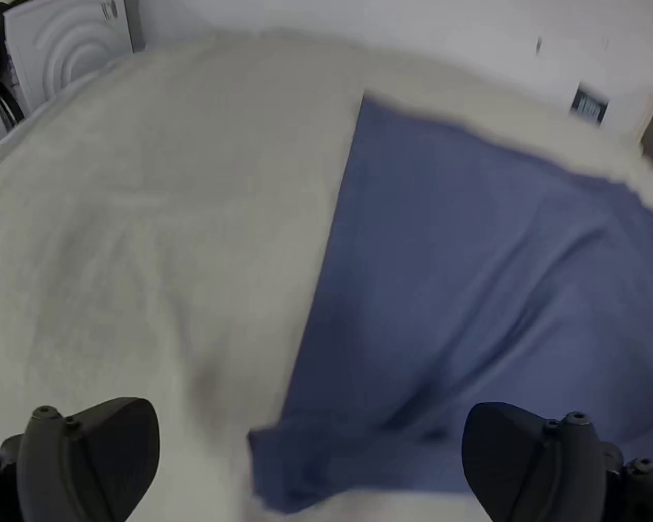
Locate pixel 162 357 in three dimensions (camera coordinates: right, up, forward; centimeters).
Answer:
(-10.6, -6.3, 16.6)

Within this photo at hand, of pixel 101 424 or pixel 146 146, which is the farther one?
pixel 146 146

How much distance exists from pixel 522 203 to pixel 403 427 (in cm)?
30.3

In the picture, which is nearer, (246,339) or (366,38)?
(246,339)

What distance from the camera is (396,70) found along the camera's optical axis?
606mm

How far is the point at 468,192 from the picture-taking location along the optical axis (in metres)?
0.30

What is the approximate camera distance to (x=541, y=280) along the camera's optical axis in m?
0.24

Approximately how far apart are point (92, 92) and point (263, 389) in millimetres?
746

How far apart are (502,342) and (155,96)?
2.004ft

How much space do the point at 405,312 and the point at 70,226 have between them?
0.32 metres

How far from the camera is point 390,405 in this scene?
0.17m

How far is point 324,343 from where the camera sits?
0.611ft

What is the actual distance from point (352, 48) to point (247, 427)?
0.96 metres

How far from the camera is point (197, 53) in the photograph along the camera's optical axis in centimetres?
62.7

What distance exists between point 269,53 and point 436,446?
82.7 centimetres

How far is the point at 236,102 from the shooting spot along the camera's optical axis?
0.40 metres

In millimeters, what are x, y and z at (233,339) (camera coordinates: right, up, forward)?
(-60, -51, 181)

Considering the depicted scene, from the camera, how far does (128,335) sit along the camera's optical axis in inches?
6.69

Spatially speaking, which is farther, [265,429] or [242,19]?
[242,19]

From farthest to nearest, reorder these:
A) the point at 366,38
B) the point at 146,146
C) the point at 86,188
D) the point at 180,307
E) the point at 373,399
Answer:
the point at 366,38, the point at 146,146, the point at 86,188, the point at 180,307, the point at 373,399

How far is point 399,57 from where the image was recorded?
740mm

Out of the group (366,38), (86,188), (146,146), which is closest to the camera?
(86,188)

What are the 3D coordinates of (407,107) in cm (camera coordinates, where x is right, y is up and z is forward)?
(13.8, 25.8, 44.1)
